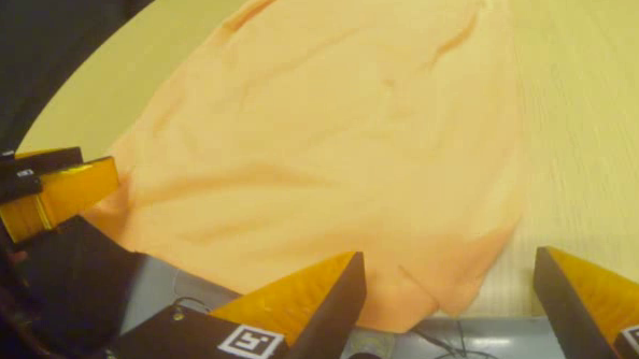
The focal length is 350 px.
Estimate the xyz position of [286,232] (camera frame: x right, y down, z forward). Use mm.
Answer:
(-21, 36, 205)

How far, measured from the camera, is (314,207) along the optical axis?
0.683 ft

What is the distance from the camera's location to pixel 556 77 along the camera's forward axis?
20.0cm

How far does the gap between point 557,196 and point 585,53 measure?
16.2 centimetres

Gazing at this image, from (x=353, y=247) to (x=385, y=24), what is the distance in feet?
0.783

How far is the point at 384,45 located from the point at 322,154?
132 millimetres

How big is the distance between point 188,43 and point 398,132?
13.13 inches

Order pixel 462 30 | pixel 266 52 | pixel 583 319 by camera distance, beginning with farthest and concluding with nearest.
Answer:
1. pixel 266 52
2. pixel 462 30
3. pixel 583 319

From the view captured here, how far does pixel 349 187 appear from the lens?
20.8 cm

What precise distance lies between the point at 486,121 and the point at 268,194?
0.502ft

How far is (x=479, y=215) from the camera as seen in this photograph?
0.562 ft

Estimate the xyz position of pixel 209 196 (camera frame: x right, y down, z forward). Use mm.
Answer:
(-80, 16, 238)

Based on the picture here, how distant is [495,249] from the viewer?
0.523ft

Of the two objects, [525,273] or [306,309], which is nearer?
[306,309]

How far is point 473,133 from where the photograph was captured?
0.655 feet

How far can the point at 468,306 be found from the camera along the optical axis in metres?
0.152

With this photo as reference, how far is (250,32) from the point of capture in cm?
35.1

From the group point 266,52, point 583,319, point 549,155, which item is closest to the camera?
point 583,319

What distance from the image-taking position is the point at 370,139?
0.732 ft

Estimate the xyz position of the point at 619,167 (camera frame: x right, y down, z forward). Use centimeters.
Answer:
(17.7, 0.0, 15.0)

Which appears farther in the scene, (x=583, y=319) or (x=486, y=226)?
(x=486, y=226)

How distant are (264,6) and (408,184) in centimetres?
33.2

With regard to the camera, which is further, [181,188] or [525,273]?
[181,188]
